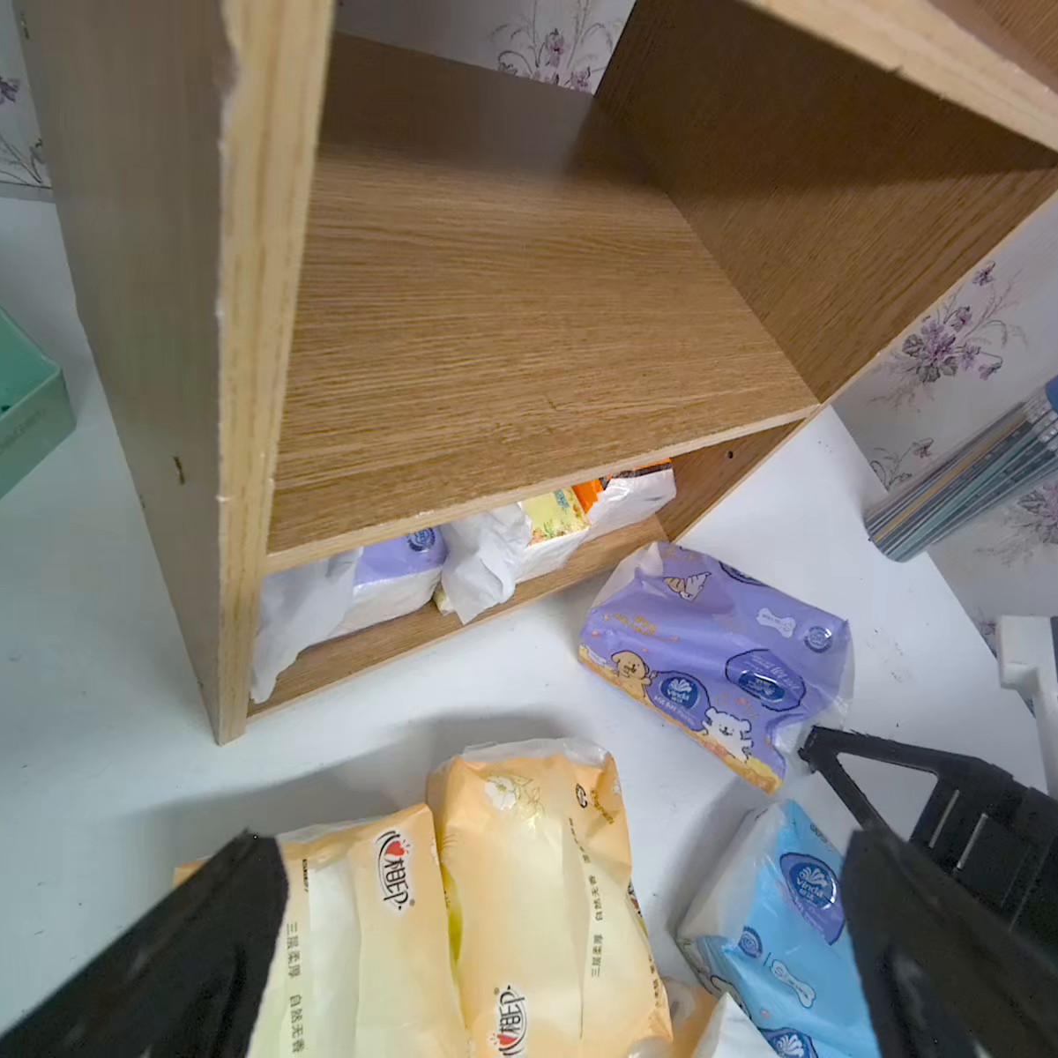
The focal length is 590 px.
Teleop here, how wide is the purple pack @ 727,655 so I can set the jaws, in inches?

3.6 inches.

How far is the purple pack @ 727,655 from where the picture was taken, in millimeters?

329 millimeters.

